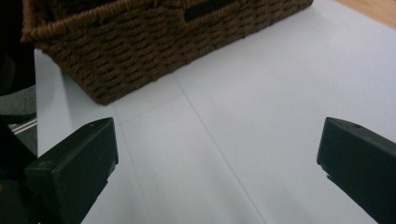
Roughly how far is the spot at (x=242, y=215) from the spot at (x=173, y=122) in the actual scene, in centimetres?
12.5 cm

I'm trying to figure out if the spot at (x=184, y=195) or the spot at (x=123, y=83) is closer to the camera. Which?
The spot at (x=184, y=195)

From the camera, how far is the spot at (x=60, y=81), in centimetres?
32.0 cm

Judging from the image, how far is the white table sheet at pixel (x=262, y=102) from the spot at (x=123, y=83), in centimetres?
18.0 cm

How much distance separates the camera from the white table sheet at pixel (x=262, y=102), in centimetres?
24.8 cm

How much deeper does the spot at (x=173, y=122) sit in the image than the spot at (x=242, y=215), in centimetres?
6.5 cm

What is the depth value of the spot at (x=240, y=16), in centimetres?
28.4 cm

Tell me the distance between the camera and the spot at (x=347, y=41). [centimetres]
28.3 cm

